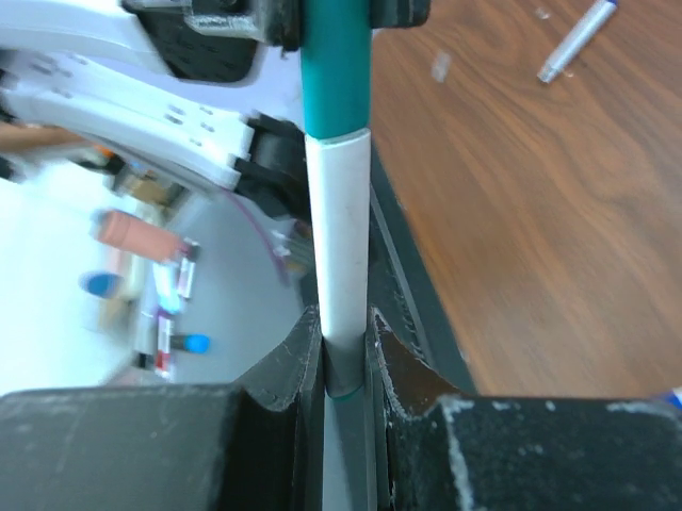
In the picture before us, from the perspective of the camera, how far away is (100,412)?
0.108ft

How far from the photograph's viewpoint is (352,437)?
39.0 centimetres

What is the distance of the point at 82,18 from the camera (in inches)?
9.49

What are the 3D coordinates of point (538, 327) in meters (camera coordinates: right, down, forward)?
(0.143, 0.049, 0.316)

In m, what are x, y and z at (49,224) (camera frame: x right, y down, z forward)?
(-1.702, -0.216, 2.349)

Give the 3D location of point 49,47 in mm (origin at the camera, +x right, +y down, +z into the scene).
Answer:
(-199, -142, 274)

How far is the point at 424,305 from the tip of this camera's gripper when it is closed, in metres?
0.26

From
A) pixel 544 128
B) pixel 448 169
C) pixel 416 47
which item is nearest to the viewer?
pixel 544 128

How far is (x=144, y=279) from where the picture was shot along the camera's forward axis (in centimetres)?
88.1

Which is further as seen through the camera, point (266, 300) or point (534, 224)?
point (266, 300)

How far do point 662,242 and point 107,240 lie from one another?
0.79m

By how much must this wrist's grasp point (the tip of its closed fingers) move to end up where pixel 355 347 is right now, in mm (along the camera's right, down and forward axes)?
(3, 6, -30)

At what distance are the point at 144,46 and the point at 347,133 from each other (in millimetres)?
227

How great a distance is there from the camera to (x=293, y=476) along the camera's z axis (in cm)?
6.3

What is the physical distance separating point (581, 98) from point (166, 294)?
691 millimetres

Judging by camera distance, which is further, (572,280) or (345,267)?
(572,280)

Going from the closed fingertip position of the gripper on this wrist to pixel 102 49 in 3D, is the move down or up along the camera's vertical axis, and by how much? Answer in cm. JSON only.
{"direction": "up", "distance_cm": 15.1}

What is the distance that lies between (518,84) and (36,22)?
1.268 feet

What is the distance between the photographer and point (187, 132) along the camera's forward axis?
0.38 metres

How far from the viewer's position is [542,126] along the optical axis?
0.37m

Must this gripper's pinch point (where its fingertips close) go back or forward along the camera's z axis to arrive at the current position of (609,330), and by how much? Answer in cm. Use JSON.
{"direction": "forward", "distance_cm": 13.3}

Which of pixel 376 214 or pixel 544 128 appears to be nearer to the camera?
pixel 544 128

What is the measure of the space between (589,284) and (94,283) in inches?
99.14

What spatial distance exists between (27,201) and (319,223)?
2.89m

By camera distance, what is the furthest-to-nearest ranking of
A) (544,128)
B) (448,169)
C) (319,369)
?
1. (448,169)
2. (544,128)
3. (319,369)

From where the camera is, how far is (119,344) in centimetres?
229.6

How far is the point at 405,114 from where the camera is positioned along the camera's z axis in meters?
0.50
